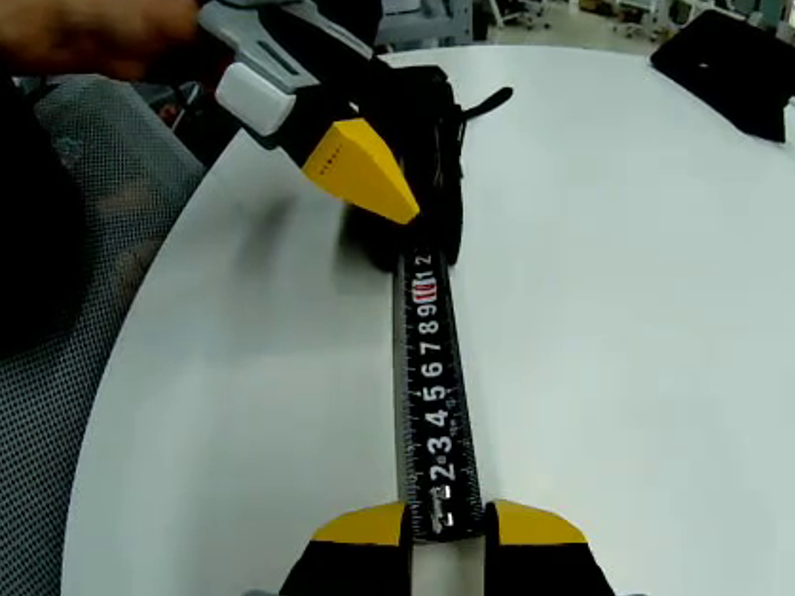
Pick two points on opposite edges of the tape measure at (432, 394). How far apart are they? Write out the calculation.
Real span ≈ 2.3 cm
Opposite edges: (396, 400), (464, 390)
Apparent span = sqrt((464 - 396)^2 + (400 - 390)^2) = 69 px
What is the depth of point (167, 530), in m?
0.117
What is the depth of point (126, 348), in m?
0.178
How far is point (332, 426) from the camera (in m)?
0.151
